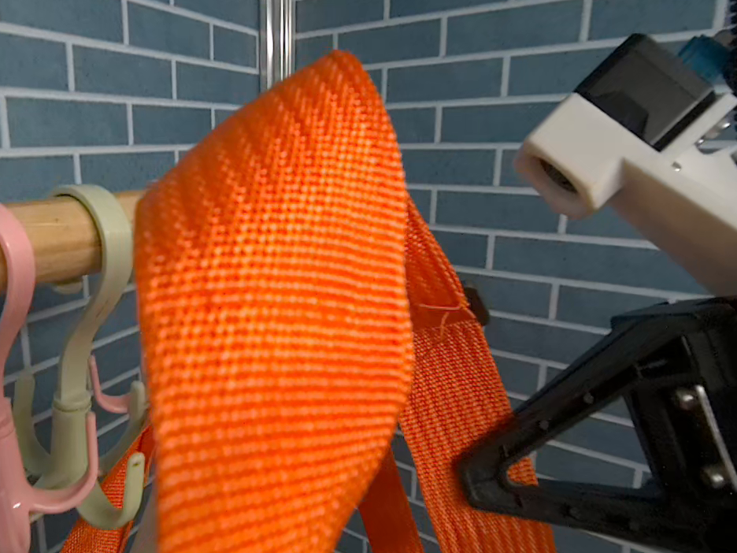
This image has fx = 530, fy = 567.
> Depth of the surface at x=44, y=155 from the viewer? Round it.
Around 15in.
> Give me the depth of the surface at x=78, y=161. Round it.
Around 16in.
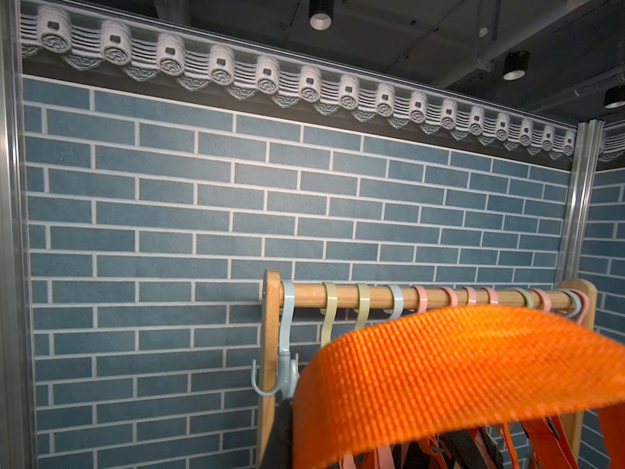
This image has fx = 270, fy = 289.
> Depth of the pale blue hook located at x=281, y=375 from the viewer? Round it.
Around 12in.
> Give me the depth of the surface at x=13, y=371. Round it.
Around 14in.
